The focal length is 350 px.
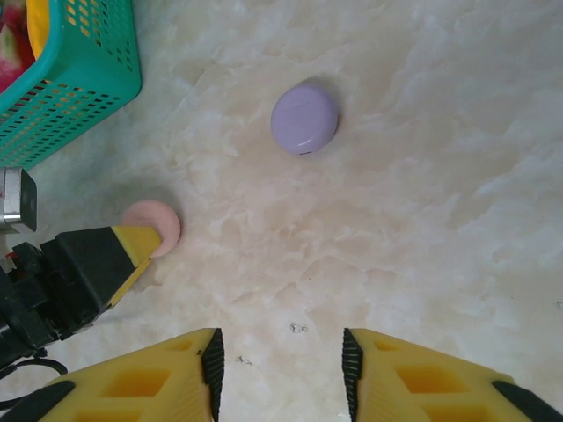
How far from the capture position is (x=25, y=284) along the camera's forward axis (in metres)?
0.206

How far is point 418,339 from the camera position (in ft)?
0.669

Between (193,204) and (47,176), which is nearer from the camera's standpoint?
(193,204)

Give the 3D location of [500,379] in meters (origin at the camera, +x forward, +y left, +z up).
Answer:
(0.063, -0.040, -0.031)

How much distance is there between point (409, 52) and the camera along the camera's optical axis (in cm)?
22.6

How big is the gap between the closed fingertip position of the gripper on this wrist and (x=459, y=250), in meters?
0.148

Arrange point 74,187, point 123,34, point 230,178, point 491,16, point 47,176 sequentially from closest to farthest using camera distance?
point 491,16 → point 230,178 → point 123,34 → point 74,187 → point 47,176

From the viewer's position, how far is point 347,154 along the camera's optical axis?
0.785 ft

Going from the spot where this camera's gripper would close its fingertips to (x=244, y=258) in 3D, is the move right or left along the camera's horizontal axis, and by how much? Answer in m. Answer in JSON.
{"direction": "left", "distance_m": 0.030}

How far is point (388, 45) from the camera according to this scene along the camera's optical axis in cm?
23.4

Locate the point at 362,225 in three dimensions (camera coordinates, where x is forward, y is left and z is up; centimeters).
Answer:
(22.8, -5.3, -0.7)

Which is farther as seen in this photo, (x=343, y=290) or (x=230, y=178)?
(x=230, y=178)

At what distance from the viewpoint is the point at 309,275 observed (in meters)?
0.243

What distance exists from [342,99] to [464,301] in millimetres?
153

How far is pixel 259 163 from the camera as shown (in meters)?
0.274

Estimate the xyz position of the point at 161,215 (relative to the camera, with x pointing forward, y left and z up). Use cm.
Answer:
(30.2, 10.5, -0.1)

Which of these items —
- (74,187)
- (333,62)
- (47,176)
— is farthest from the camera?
(47,176)

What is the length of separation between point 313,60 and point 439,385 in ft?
0.802

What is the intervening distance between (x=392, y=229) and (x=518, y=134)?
0.087 metres

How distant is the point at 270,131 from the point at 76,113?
0.703 ft

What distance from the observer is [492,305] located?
0.188 metres

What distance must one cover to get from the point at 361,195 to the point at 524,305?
109 mm

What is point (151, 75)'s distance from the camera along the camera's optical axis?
0.351m

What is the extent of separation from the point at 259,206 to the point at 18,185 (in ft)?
0.575

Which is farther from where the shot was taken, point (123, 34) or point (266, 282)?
point (123, 34)

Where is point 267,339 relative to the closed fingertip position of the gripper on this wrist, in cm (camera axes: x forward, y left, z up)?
(15.9, 1.1, -5.6)

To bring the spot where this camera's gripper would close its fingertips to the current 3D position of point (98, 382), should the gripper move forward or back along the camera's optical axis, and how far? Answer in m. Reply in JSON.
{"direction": "back", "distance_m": 0.030}
